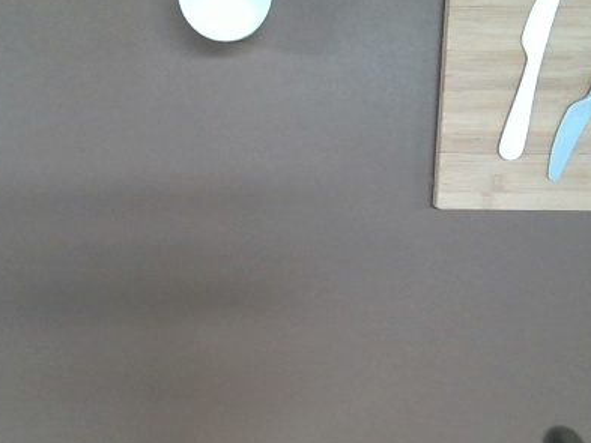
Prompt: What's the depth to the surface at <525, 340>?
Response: 24.2 in

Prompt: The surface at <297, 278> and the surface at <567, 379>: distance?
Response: 12.2 in

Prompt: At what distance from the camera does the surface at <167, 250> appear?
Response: 23.5 in

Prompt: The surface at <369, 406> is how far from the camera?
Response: 24.7 in

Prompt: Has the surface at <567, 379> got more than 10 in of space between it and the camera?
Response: Yep

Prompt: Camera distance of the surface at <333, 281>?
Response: 23.7 in

